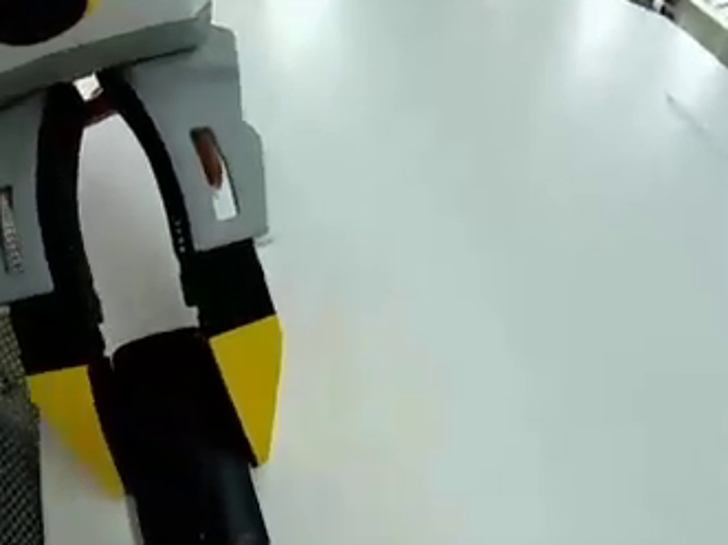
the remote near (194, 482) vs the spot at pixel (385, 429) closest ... The remote near (194, 482)
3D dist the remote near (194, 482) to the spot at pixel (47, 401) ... 52 mm
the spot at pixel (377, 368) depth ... 173 mm
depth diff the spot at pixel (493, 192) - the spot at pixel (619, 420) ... 72 mm
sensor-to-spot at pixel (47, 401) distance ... 105 mm
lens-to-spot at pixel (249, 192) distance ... 116 mm
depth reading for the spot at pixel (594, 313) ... 208 mm
